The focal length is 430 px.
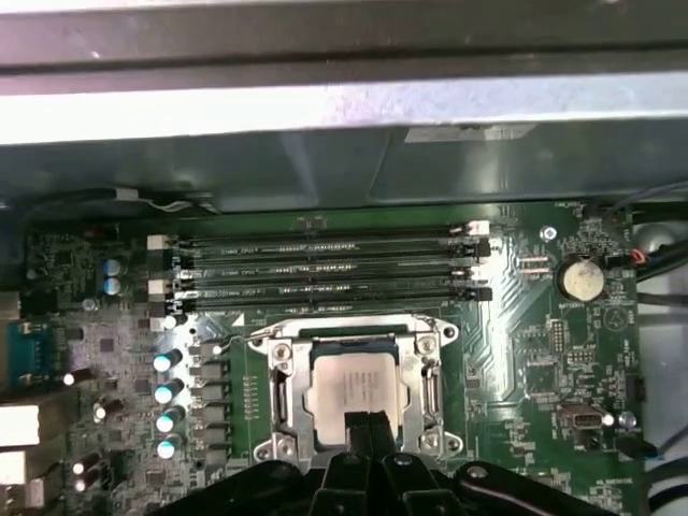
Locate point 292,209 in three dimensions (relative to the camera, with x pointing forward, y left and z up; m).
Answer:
(0.210, 0.024, 0.026)

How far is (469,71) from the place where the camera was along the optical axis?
0.06 metres

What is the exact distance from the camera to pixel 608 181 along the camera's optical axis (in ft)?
0.57

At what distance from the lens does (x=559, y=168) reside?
14.6cm

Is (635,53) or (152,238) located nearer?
(635,53)

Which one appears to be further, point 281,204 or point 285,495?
point 281,204

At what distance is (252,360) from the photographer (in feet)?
0.69

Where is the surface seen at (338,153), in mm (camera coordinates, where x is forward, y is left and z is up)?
(118, 1, 30)

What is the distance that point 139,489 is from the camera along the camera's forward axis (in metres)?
0.21

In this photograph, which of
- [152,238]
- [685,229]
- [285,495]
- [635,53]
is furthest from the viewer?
[685,229]

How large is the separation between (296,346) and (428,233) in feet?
0.27

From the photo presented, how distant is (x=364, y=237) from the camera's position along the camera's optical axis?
8.22 inches

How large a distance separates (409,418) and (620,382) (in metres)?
0.11

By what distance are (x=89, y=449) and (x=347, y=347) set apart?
5.41 inches

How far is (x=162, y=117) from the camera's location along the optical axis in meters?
0.06

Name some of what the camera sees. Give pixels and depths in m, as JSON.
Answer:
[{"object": "socket", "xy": [281, 391], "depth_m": 0.205}, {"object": "cpu", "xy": [355, 385], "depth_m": 0.202}]

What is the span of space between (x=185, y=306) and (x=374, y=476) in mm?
129

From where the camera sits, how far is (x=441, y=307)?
210mm
